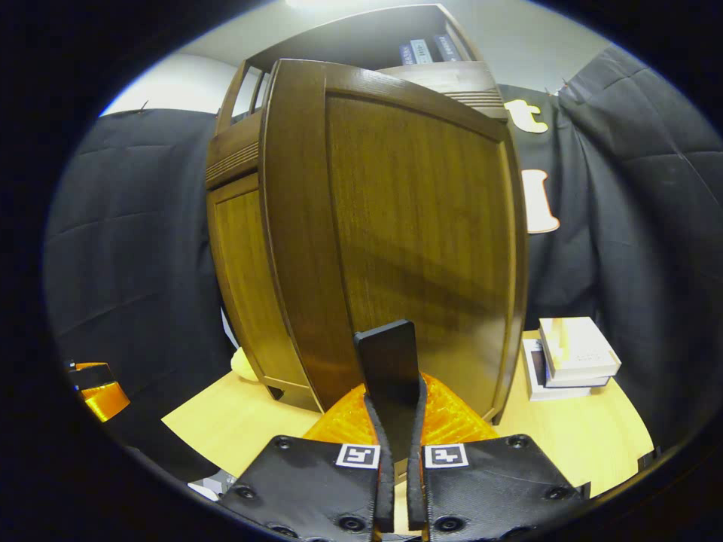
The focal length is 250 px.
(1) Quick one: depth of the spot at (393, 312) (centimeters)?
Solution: 13.7 cm
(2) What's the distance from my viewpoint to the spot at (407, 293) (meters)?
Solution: 0.140 m
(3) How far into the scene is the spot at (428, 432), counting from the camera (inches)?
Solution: 3.1 in
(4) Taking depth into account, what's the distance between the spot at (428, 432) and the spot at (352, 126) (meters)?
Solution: 0.180 m
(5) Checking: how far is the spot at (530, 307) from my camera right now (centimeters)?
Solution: 64.1 cm
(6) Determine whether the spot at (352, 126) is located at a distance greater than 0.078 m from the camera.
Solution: yes
